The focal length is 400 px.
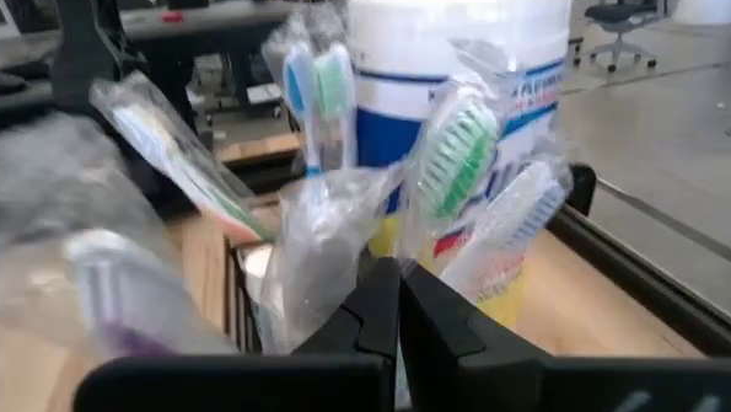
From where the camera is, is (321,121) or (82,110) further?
(82,110)

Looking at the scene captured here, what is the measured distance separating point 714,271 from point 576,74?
2887mm

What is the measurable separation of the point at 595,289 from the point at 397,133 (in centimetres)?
21.8

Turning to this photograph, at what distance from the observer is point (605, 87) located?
345.3 centimetres

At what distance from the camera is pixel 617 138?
8.514 feet

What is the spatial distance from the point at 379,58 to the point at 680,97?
3908 mm

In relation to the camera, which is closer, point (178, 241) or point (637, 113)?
point (178, 241)

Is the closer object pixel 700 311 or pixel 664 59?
pixel 700 311

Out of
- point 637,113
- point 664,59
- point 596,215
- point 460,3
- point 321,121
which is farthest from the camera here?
point 664,59

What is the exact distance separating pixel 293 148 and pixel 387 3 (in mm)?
423

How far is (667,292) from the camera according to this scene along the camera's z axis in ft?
0.90

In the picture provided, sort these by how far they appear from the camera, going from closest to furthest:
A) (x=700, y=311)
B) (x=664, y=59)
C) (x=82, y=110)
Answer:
(x=700, y=311), (x=82, y=110), (x=664, y=59)

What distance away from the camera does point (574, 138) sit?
2649 millimetres

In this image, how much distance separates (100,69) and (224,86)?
3399 millimetres

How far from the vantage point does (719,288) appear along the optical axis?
1.45 metres

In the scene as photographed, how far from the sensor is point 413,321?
83 mm

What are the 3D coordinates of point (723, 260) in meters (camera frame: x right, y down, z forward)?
(1.404, 0.212, 1.578)

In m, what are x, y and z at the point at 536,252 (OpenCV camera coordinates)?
(0.147, 0.040, 0.344)

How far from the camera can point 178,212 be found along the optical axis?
43.3cm

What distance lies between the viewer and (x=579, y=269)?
32.3 centimetres

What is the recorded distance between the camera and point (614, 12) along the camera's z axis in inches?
143.93

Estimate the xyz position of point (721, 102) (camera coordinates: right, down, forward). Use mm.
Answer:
(2652, -768, 2992)

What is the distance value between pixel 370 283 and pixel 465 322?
0.02 meters
